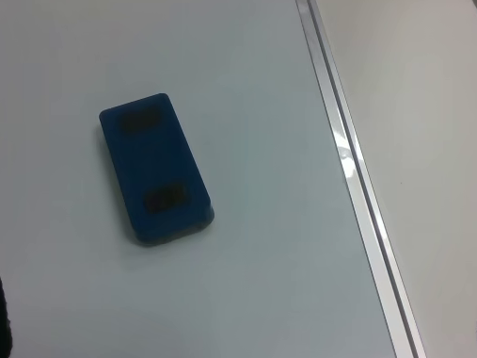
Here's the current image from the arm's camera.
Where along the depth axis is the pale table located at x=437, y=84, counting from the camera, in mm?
That's 466 mm.
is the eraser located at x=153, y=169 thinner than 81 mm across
Yes
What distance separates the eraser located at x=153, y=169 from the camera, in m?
Around 0.398 m.
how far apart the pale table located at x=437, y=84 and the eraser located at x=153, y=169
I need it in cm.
It's about 24.4 cm.
